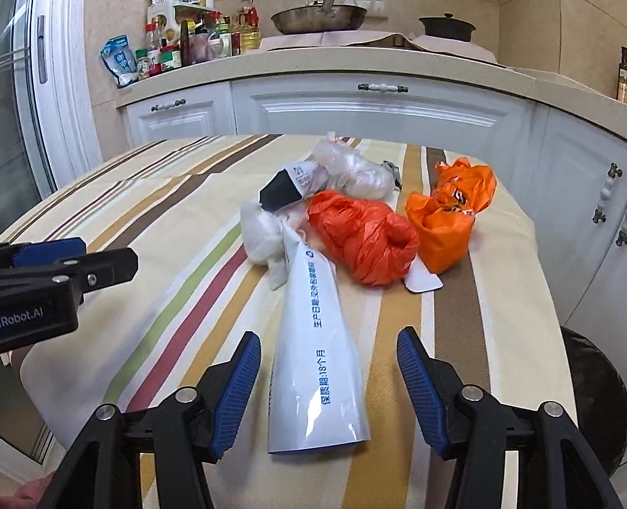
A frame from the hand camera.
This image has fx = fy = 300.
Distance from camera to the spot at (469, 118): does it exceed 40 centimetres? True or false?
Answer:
true
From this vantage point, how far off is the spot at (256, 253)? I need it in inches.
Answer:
about 7.1 inches
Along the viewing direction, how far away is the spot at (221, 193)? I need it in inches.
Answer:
about 11.9 inches
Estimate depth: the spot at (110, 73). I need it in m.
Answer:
about 0.626 metres
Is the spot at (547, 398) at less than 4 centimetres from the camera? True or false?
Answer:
false
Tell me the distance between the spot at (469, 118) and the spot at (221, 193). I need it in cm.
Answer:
about 64.2 centimetres
